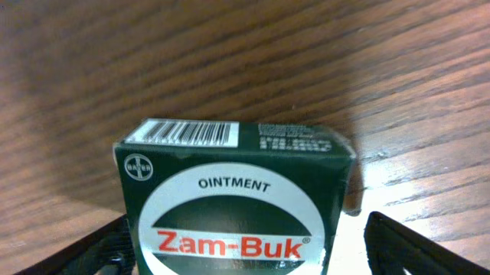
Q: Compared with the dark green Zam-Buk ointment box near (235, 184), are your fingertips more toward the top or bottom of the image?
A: bottom
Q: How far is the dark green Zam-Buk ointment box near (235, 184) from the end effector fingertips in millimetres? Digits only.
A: 38
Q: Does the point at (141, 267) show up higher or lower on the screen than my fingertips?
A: lower
